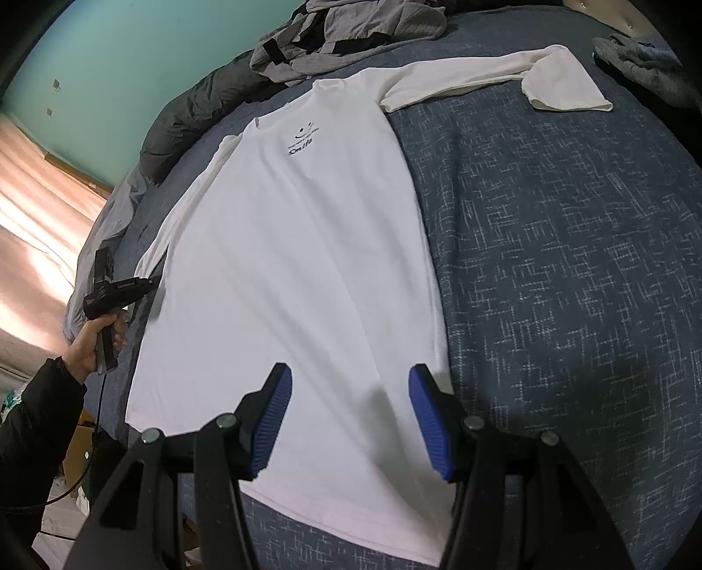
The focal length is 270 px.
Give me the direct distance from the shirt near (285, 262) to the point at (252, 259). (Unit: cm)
5.9
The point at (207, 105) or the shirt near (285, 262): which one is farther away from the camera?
point at (207, 105)
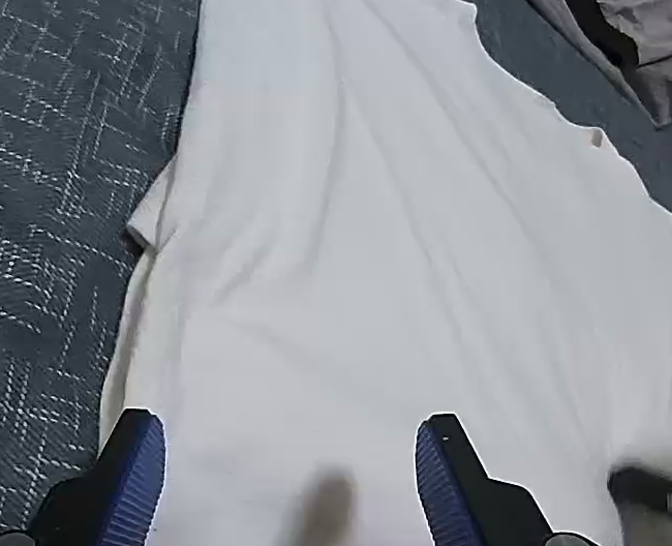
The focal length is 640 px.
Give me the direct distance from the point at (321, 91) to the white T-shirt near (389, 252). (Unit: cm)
6.7
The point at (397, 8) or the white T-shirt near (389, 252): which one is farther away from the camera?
point at (397, 8)
